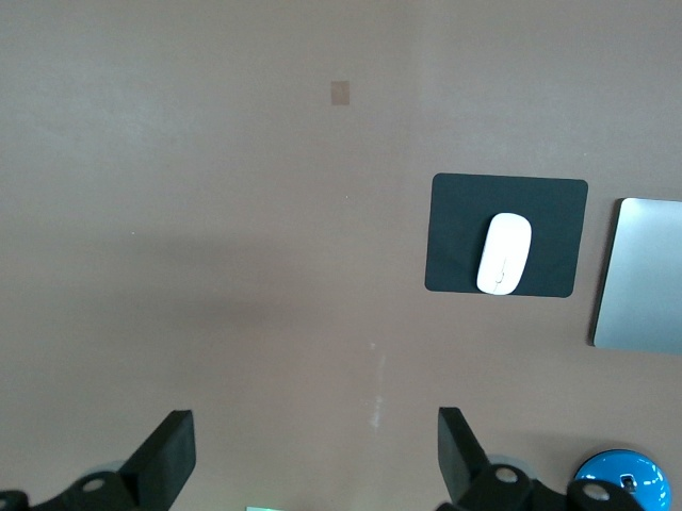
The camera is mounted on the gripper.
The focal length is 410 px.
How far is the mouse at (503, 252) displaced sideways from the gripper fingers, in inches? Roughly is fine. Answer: Close to 9 inches to the right.
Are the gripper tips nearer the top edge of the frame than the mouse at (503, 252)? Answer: No.
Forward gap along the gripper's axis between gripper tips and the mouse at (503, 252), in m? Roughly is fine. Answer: Something like 0.39 metres.
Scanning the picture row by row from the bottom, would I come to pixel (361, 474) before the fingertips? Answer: Yes.
